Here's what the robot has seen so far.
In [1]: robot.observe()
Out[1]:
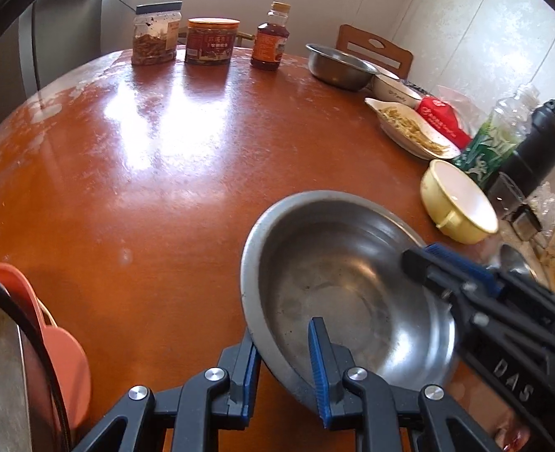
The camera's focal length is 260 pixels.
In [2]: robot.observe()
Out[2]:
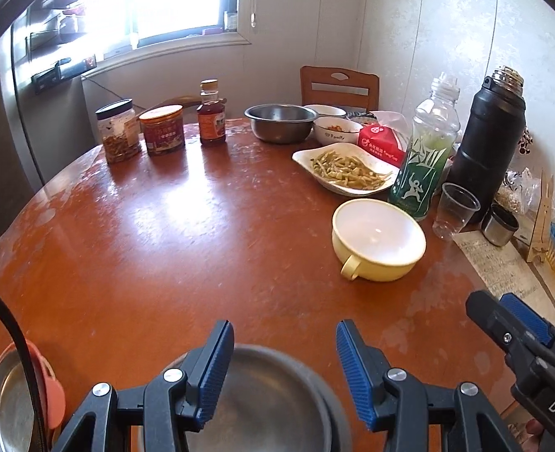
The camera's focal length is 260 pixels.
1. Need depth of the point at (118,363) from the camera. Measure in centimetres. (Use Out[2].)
Its depth is about 18.8 cm.
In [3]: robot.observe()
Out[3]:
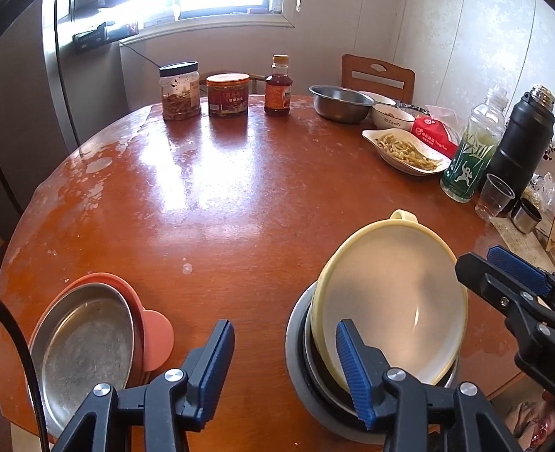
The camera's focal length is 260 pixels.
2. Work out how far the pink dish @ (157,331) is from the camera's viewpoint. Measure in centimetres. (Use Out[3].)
It's about 16.2 cm away.
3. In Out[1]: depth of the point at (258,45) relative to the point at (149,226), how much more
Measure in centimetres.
23.7 cm behind.
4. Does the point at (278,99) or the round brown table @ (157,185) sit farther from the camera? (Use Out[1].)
the point at (278,99)
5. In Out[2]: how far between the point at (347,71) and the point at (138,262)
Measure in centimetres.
Looks like 129.0 cm.
